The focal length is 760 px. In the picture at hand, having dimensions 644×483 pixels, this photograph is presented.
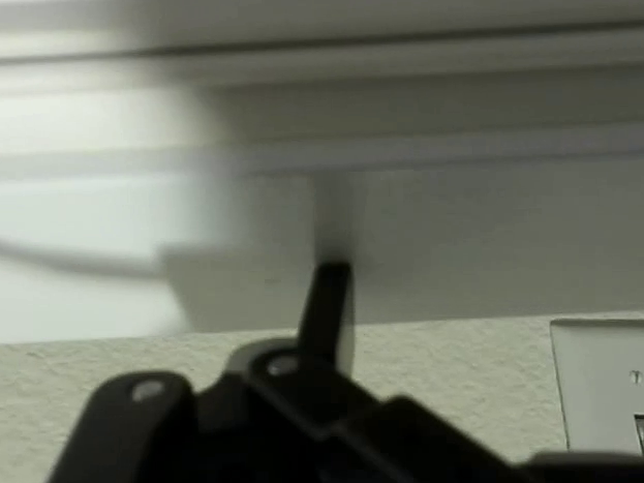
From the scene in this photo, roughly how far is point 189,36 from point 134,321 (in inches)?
2.94

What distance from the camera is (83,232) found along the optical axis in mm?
140

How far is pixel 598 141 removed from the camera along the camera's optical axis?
0.118m

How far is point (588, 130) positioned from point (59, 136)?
0.085 m

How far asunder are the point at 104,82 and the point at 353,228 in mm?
48

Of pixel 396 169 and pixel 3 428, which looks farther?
pixel 3 428

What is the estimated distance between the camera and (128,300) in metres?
0.163

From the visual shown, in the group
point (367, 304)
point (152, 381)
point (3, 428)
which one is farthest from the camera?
point (3, 428)

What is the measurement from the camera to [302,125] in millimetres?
122

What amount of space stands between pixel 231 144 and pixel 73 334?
76 mm

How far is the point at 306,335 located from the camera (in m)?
0.128

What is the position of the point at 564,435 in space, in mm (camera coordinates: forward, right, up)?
(348, 114, -91)

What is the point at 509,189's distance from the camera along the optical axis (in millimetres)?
128

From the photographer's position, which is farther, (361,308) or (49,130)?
(361,308)

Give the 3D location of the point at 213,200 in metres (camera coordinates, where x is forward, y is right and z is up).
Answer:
(0.132, -0.018, 0.007)

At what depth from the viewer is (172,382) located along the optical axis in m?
0.113

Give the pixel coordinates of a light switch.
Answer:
(631, 380)

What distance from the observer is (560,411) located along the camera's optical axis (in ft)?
1.161
